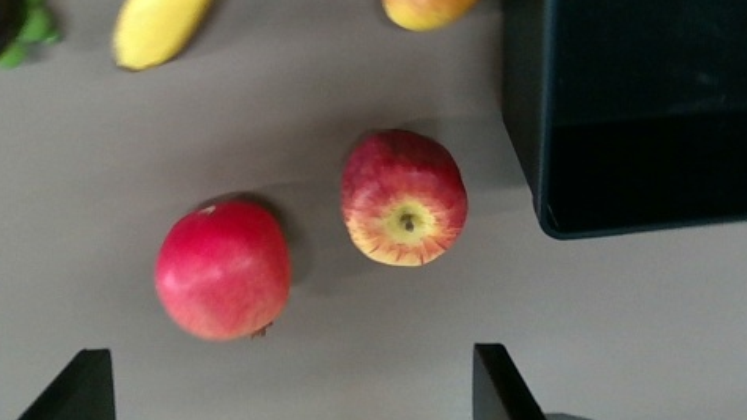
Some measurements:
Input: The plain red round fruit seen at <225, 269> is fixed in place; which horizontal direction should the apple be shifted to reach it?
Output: left
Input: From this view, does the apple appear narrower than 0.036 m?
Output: no
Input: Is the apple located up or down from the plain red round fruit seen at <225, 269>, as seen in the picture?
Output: up
